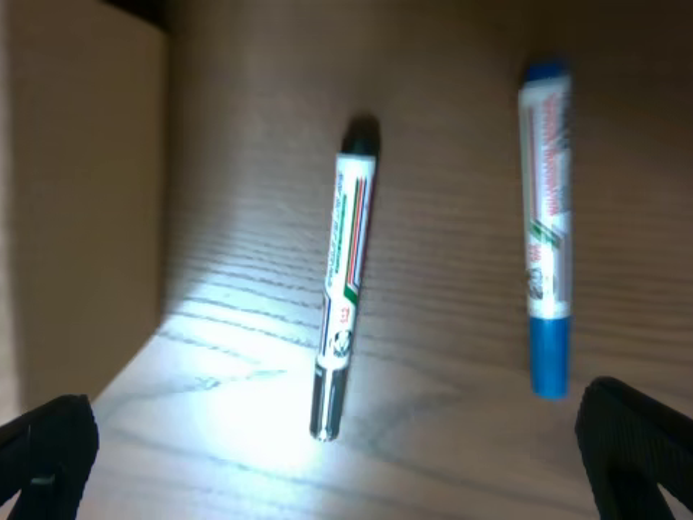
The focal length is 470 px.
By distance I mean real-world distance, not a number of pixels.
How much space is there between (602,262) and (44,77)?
0.702 ft

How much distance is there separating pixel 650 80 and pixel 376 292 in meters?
0.136

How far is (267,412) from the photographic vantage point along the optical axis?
23.2cm

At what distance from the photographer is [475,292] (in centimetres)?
21.1

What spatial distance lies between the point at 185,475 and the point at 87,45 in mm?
211

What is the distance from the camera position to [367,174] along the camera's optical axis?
183 mm

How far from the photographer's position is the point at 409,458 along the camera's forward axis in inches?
9.34

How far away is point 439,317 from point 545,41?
11.9 cm

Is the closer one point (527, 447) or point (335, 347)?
point (335, 347)

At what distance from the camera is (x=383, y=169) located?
0.647 ft

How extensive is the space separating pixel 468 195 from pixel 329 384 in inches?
4.06

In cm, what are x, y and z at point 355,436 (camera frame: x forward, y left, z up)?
(23.4, -0.4, -8.8)

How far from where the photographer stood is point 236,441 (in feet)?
0.777

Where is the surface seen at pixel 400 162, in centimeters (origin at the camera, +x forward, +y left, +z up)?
(19.6, -2.2, 4.0)

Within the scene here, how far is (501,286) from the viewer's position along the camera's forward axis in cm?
21.1

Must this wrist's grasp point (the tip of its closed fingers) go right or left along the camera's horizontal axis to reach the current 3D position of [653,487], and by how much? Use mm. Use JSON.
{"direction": "right", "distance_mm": 55}

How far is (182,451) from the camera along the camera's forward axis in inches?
9.43

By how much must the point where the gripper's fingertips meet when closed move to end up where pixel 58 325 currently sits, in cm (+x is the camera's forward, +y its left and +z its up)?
(4.2, 8.2, 1.4)

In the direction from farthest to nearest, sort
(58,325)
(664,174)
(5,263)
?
(664,174) > (58,325) > (5,263)

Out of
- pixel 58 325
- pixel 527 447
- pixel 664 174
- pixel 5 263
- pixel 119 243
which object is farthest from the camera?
pixel 527 447

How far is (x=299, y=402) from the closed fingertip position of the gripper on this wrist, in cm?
14.1

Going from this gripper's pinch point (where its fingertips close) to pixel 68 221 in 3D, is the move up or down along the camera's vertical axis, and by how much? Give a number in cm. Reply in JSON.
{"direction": "up", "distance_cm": 4.6}

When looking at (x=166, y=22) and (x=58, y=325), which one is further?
(x=166, y=22)

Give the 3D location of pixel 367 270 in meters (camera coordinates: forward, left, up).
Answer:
(0.210, -0.009, -0.005)

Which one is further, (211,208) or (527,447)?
(527,447)

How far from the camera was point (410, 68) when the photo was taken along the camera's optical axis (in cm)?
18.6

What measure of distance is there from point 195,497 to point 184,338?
0.094 metres
